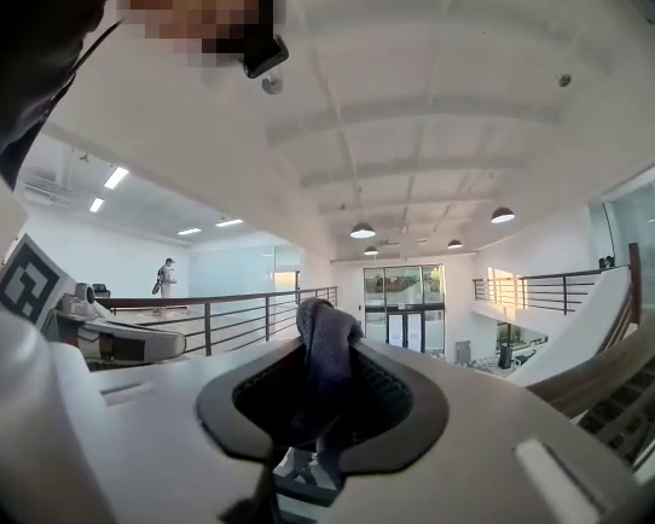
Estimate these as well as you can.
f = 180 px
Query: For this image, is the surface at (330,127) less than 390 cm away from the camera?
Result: Yes.
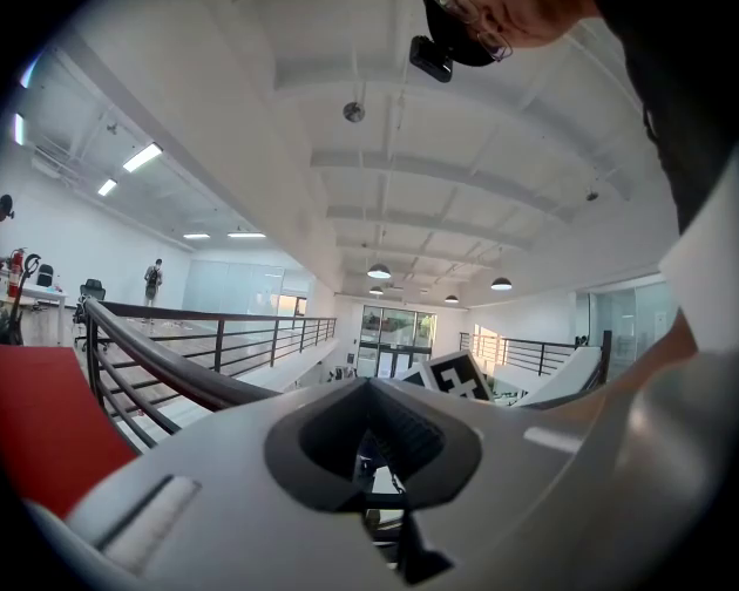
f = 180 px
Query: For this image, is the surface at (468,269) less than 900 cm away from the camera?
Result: Yes.
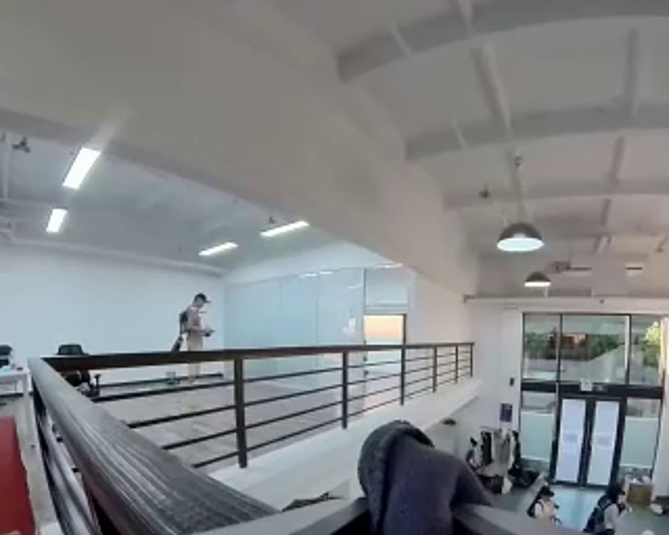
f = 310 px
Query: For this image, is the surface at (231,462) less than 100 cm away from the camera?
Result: No.
